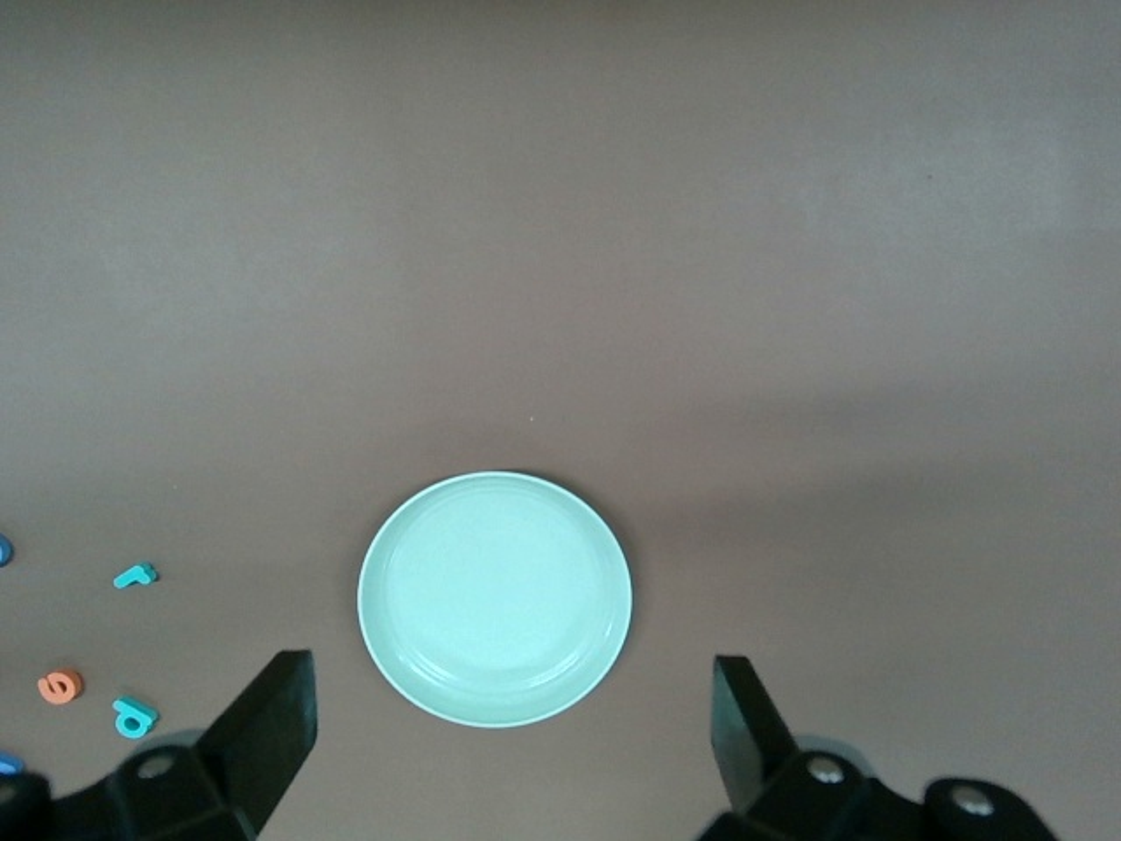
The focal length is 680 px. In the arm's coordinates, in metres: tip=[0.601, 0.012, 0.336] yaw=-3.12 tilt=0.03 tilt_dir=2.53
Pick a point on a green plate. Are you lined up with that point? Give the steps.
Green plate: pixel (493, 600)
Going straight down, the gripper lands at: (533, 443)
Gap right in the picture ~ -0.034 m
Gap up in the picture ~ -0.119 m
Picture right, in the arm's axes = (cos(yaw), sin(yaw)) = (cos(-3.12), sin(-3.12)) = (-1.000, -0.022)
Picture up, in the arm's axes = (-sin(yaw), cos(yaw)) = (0.022, -1.000)
Move = gap right * picture right + gap up * picture up = -0.034 * (-1.000, -0.022) + (-0.119) * (0.022, -1.000) = (0.031, 0.120) m
New position = tip + move = (0.601, 0.012) + (0.031, 0.120) = (0.632, 0.132) m
Length of the move = sqrt(0.031**2 + 0.120**2) = 0.124 m
Lined up (within 0.02 m)? 0.124 >= 0.02, so no
